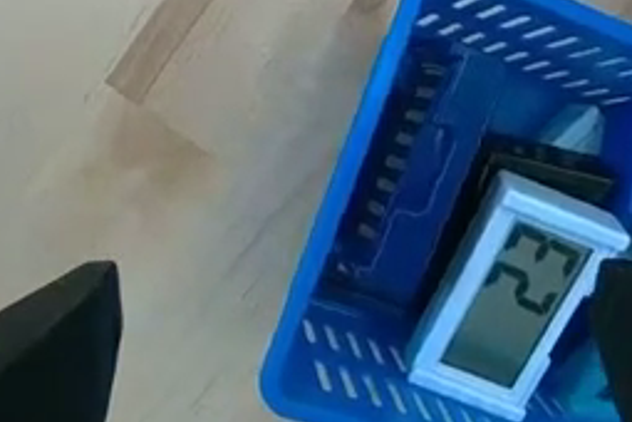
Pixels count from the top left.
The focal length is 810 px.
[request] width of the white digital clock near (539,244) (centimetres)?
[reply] 3.5 cm
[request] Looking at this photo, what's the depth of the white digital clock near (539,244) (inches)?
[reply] Estimated at 8.2 in.
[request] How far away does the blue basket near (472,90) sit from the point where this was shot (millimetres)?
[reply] Roughly 188 mm from the viewpoint.
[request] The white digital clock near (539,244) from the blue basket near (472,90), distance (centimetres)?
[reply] Around 4.9 cm, point to point.
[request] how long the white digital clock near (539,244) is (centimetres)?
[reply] About 6.4 cm, I think.
